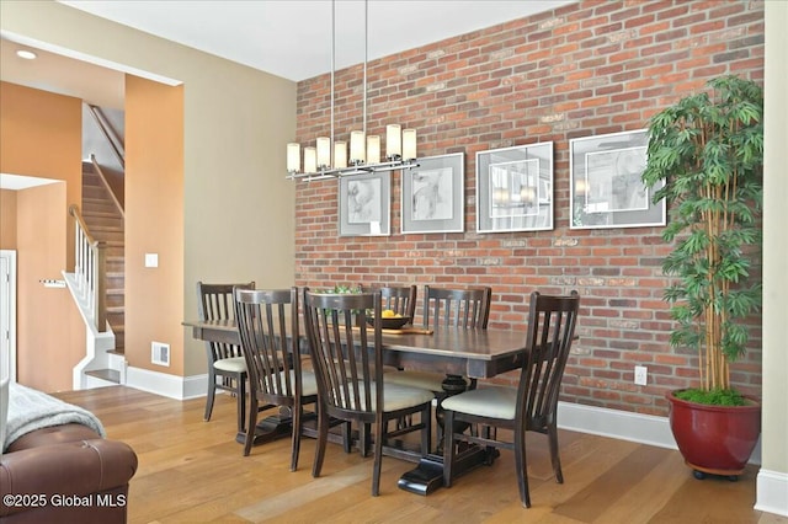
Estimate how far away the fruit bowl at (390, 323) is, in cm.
339.2
